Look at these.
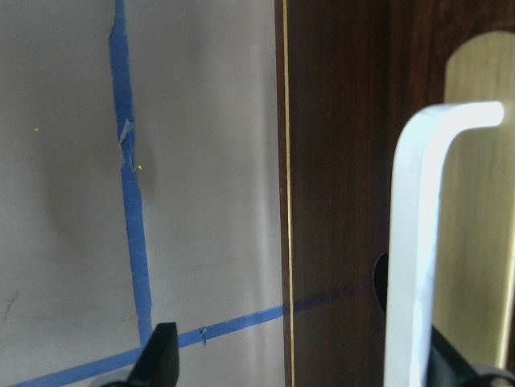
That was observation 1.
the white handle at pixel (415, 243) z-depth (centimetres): 11.6
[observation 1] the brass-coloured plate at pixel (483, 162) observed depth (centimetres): 13.0
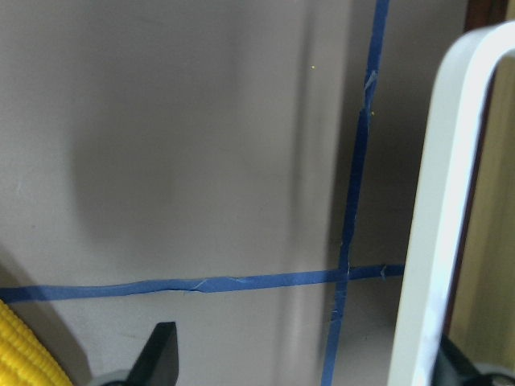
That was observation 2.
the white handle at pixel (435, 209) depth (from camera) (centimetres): 12.7
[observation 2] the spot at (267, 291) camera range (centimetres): 26.4
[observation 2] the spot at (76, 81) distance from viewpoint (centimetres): 19.6
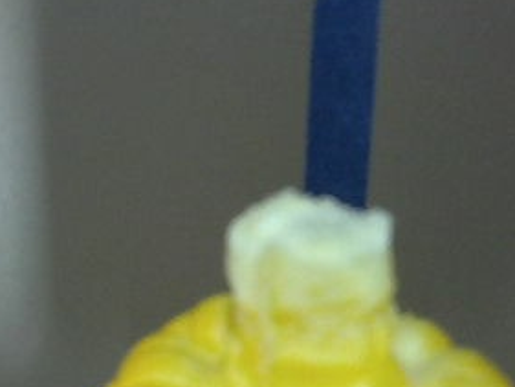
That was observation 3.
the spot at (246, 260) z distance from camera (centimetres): 12.0
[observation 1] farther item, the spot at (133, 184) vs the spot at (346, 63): spot at (133, 184)
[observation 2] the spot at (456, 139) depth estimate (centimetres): 11.0
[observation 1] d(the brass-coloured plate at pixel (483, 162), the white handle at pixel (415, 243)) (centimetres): 4.2
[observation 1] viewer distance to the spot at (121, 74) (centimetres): 21.0
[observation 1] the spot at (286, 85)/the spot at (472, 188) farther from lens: spot at (286, 85)
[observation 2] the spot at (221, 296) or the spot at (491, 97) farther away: spot at (221, 296)
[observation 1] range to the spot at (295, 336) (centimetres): 27.6
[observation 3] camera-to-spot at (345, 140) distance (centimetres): 13.4
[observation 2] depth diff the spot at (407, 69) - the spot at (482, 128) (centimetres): 11.2
